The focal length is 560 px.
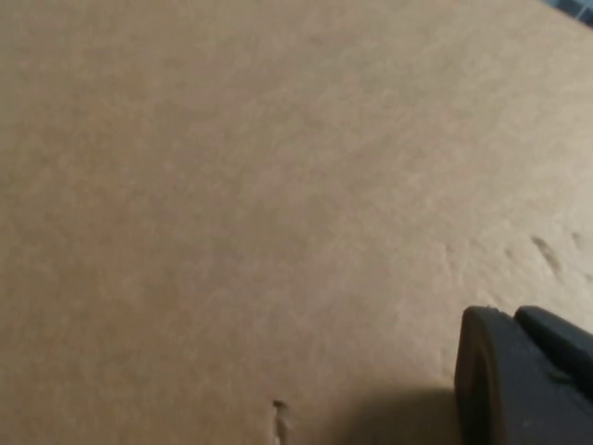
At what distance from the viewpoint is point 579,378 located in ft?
0.28

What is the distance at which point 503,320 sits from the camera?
10.5cm

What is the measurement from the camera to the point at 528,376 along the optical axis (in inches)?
3.34

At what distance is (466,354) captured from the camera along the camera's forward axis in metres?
0.11

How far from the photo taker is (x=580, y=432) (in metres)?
0.07

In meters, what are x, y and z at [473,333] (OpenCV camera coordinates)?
(0.035, 0.020, 0.107)

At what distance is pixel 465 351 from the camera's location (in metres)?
0.11

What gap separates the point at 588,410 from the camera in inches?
2.97

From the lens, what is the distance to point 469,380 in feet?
0.36

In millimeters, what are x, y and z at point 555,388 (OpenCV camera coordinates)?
(38, 23, 82)

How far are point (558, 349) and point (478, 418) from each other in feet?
0.06

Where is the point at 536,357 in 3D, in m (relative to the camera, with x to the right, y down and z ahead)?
(0.040, 0.020, 0.091)

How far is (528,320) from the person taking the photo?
0.347ft
